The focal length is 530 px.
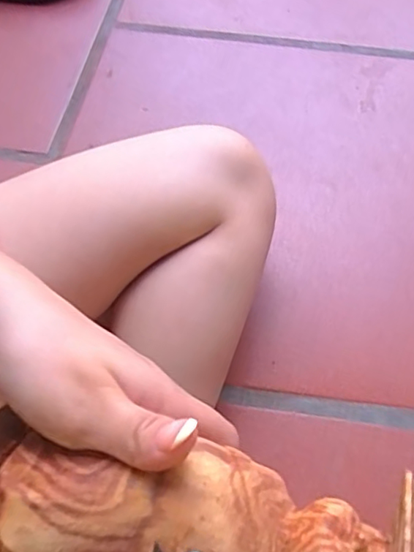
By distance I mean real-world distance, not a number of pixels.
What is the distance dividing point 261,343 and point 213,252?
0.147 m

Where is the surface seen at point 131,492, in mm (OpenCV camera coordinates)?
(-26, 77, 203)

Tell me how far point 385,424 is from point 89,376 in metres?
0.375

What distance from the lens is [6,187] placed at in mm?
466

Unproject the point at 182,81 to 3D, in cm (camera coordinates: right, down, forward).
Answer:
(-3.1, -27.0, 72.3)

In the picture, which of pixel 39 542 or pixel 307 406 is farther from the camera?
pixel 307 406

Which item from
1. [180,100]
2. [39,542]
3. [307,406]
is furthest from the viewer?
[180,100]

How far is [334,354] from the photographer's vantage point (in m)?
0.541

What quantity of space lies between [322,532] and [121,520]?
7.2cm

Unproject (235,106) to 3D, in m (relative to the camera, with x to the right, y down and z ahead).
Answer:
(0.041, -0.229, 0.697)

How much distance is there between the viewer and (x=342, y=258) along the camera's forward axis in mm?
589

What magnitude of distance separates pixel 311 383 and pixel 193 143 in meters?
0.261

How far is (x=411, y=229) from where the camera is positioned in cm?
60.3

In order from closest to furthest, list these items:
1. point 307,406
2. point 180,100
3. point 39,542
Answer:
point 39,542 < point 307,406 < point 180,100

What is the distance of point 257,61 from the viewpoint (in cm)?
74.0

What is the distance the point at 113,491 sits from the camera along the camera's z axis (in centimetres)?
20.5

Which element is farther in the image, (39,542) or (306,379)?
(306,379)

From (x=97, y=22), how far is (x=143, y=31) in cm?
9.3

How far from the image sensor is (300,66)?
2.377ft

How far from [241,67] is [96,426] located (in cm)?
63.7

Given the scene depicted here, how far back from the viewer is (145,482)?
0.671 feet

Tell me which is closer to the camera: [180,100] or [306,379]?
[306,379]

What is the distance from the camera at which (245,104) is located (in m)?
0.700
